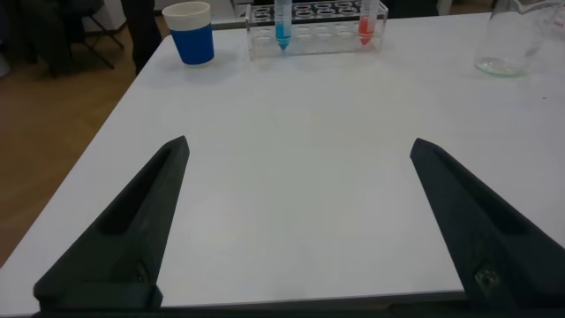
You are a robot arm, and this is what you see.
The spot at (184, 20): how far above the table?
8.2 centimetres

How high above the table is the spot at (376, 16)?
5.8 centimetres

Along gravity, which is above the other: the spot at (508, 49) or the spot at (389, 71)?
the spot at (508, 49)

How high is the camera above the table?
22.4 centimetres

